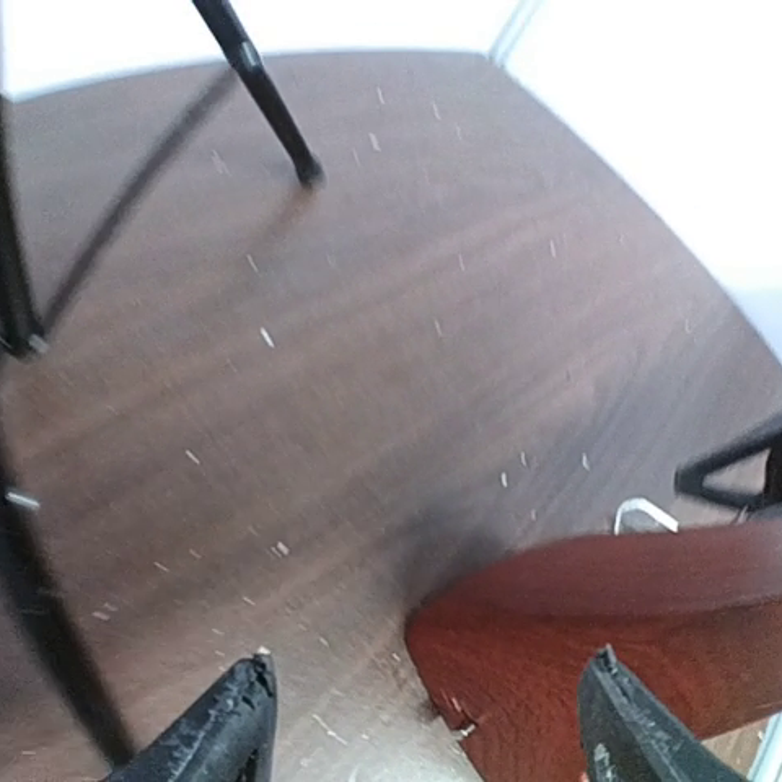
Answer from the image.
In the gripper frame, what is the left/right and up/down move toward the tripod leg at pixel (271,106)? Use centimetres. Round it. Left: 8 cm and up: 12 cm.
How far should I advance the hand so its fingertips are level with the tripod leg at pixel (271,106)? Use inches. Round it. 9 in.
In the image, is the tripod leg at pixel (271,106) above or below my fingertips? Above.
